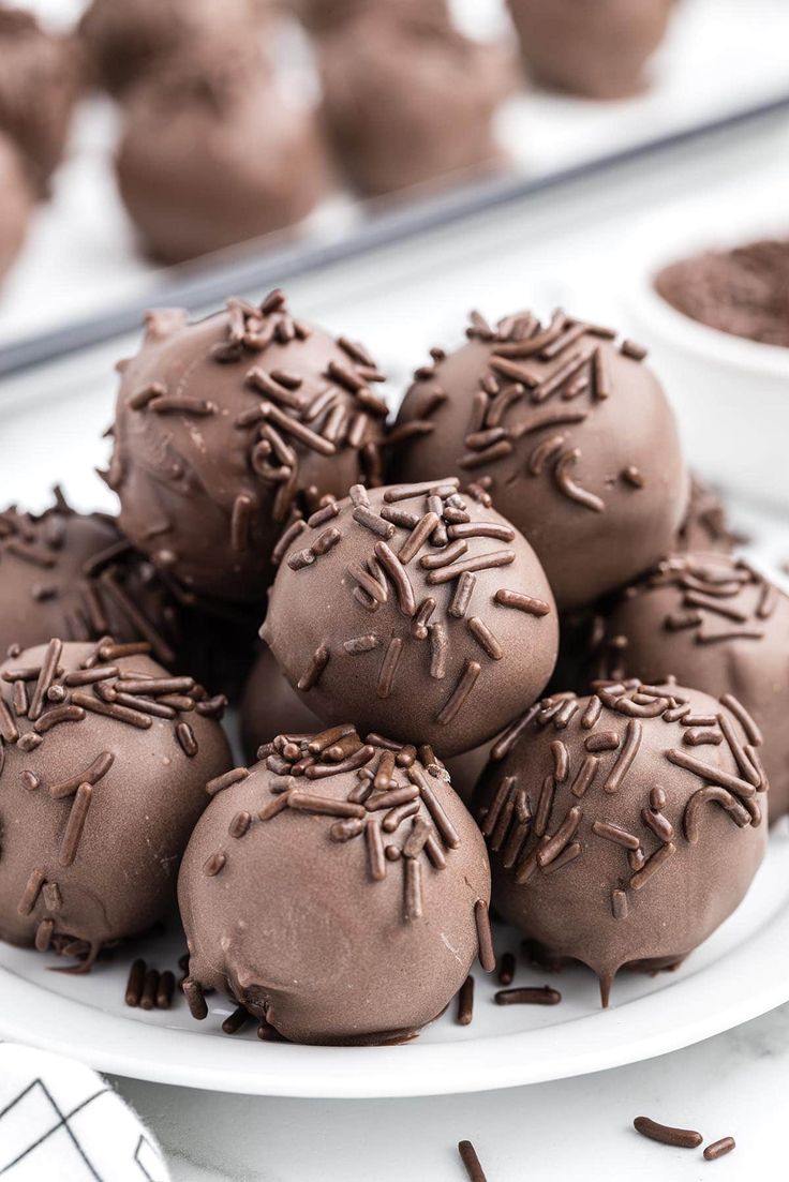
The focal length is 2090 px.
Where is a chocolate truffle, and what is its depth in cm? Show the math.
Location: (624, 823)
Edge pixels: (532, 945), (725, 698)
Apparent size = √((725 - 532)² + (945 - 698)²) = 313 px
Real size ≈ 3.6 cm
Depth = focal length · real size / apparent size = 2090 · 3.6 / 313 = 24.0 cm
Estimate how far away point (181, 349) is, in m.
0.26
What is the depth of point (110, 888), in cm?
23.9
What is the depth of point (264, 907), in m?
0.22
